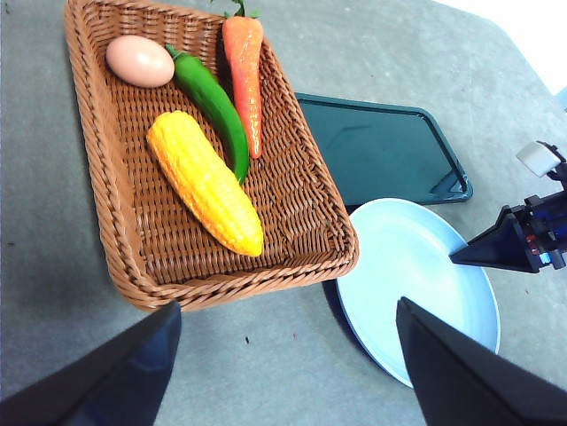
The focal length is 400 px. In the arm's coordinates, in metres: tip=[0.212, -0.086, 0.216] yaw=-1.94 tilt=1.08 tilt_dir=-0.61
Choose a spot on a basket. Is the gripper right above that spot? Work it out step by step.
Basket: at (164, 257)
Where the gripper would land: below the picture
Offset right in the picture ≈ -0.028 m
Offset up in the picture ≈ 0.115 m
Picture right, in the arm's axes = (cos(yaw), sin(yaw)) = (cos(-1.94), sin(-1.94)) = (-0.361, -0.933)
Picture up, in the arm's axes = (-sin(yaw), cos(yaw)) = (0.933, -0.361)
Move = offset right × picture right + offset up × picture up = -0.028 × (-0.361, -0.933) + 0.115 × (0.933, -0.361) = (0.117, -0.015) m
Goal = tip + move = (0.212, -0.086) + (0.117, -0.015) = (0.329, -0.101) m
Length of the move = √(0.117² + (-0.015)²) = 0.118 m
Lined up (within 0.02 m)? 0.118 ≥ 0.02, so no
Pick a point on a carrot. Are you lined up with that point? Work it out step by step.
Carrot: at (243, 33)
Where the gripper would land: below the picture
Offset right in the picture ≈ -0.006 m
Offset up in the picture ≈ 0.335 m
Picture right, in the arm's axes = (cos(yaw), sin(yaw)) = (cos(-1.94), sin(-1.94)) = (-0.361, -0.933)
Picture up, in the arm's axes = (-sin(yaw), cos(yaw)) = (0.933, -0.361)
Move = offset right × picture right + offset up × picture up = -0.006 × (-0.361, -0.933) + 0.335 × (0.933, -0.361) = (0.315, -0.115) m
Goal = tip + move = (0.212, -0.086) + (0.315, -0.115) = (0.527, -0.201) m
Length of the move = √(0.315² + (-0.115)²) = 0.335 m
Lined up (within 0.02 m)? 0.335 ≥ 0.02, so no
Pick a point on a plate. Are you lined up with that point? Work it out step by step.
Plate: at (408, 243)
Where the gripper would land: below the picture
Offset right in the picture ≈ 0.236 m
Offset up in the picture ≈ 0.208 m
Picture right, in the arm's axes = (cos(yaw), sin(yaw)) = (cos(-1.94), sin(-1.94)) = (-0.361, -0.933)
Picture up, in the arm's axes = (-sin(yaw), cos(yaw)) = (0.933, -0.361)
Move = offset right × picture right + offset up × picture up = 0.236 × (-0.361, -0.933) + 0.208 × (0.933, -0.361) = (0.109, -0.295) m
Goal = tip + move = (0.212, -0.086) + (0.109, -0.295) = (0.321, -0.381) m
Length of the move = √(0.109² + (-0.295)²) = 0.314 m
Lined up (within 0.02 m)? 0.314 ≥ 0.02, so no
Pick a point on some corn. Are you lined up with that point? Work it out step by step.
Corn: at (205, 184)
Where the gripper would land: below the picture
Offset right in the picture ≈ -0.014 m
Offset up in the picture ≈ 0.160 m
Picture right, in the arm's axes = (cos(yaw), sin(yaw)) = (cos(-1.94), sin(-1.94)) = (-0.361, -0.933)
Picture up, in the arm's axes = (-sin(yaw), cos(yaw)) = (0.933, -0.361)
Move = offset right × picture right + offset up × picture up = -0.014 × (-0.361, -0.933) + 0.160 × (0.933, -0.361) = (0.154, -0.045) m
Goal = tip + move = (0.212, -0.086) + (0.154, -0.045) = (0.366, -0.131) m
Length of the move = √(0.154² + (-0.045)²) = 0.160 m
Lined up (within 0.02 m)? 0.160 ≥ 0.02, so no
